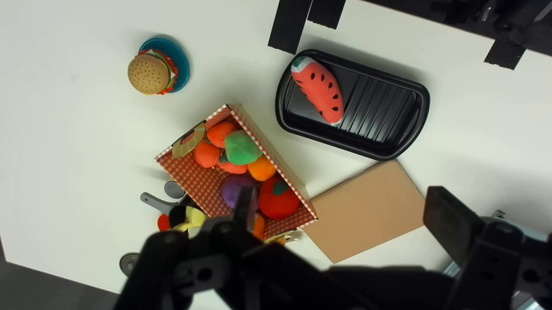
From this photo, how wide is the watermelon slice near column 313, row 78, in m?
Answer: 0.054 metres
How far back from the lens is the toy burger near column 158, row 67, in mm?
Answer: 527 millimetres
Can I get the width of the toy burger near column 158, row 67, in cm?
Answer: 9.8 centimetres
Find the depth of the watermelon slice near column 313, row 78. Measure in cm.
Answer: 49.3 centimetres
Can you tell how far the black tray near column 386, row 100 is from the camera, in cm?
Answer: 55.0 centimetres
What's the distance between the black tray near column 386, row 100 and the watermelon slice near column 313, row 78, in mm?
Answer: 147 millimetres
